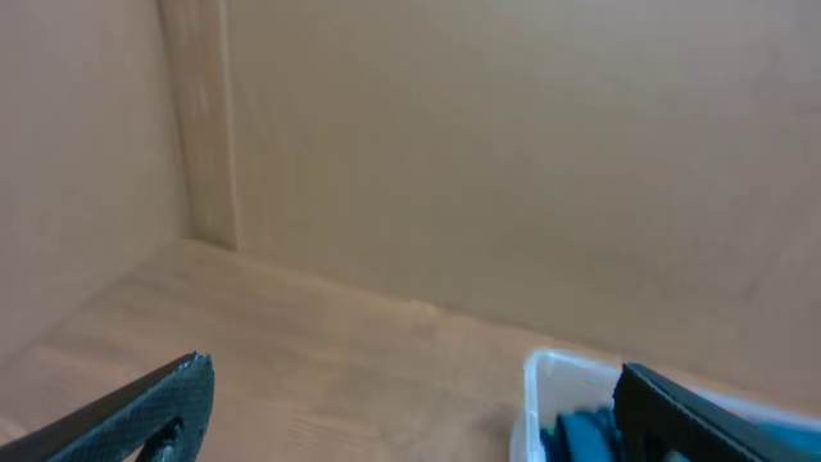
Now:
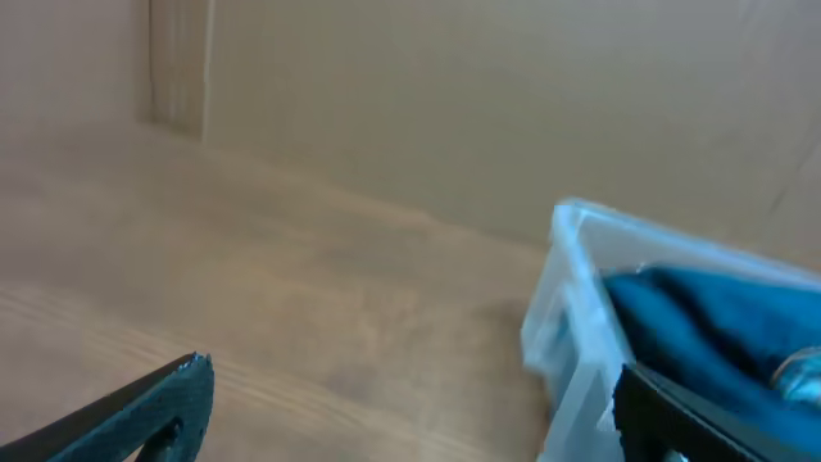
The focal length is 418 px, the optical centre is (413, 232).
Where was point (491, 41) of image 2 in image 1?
[475, 172]
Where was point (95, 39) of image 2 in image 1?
[144, 190]
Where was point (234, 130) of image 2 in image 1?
[263, 241]
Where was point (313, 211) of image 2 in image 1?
[335, 325]
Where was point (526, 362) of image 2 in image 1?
out of view
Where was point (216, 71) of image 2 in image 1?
[243, 198]
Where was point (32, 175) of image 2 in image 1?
[116, 330]
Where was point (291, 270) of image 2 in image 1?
[321, 403]
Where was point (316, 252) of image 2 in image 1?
[339, 377]
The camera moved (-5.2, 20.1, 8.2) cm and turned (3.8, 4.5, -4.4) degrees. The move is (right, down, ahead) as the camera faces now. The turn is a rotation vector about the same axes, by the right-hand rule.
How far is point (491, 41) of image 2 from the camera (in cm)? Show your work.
Match in image 1: (475, 172)
Lens distortion: small
Without the rotation = (475, 172) rotated by (-3.8, -4.5, 4.4) degrees = (445, 204)
Shift in y = 204 - 41 = 163 px
Pixels from centre = 204 - 232 = -28 px
Depth = (focal length * move down - pixels from centre * move ahead) / shift = (418 * 20.1 - (-28) * 8.2) / 163 = (8401.8 - (-229.6)) / 163 = 8631.4 / 163 = 53.0 cm
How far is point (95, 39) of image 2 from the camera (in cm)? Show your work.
Match in image 1: (144, 190)
Lens distortion: small
Without the rotation = (144, 190) rotated by (-3.8, -4.5, 4.4) degrees = (100, 193)
Shift in y = 193 - 39 = 154 px
Pixels from centre = 193 - 232 = -39 px
Depth = (focal length * move down - pixels from centre * move ahead) / shift = (418 * 20.1 - (-39) * 8.2) / 154 = (8401.8 - (-319.8)) / 154 = 8721.6 / 154 = 56.6 cm
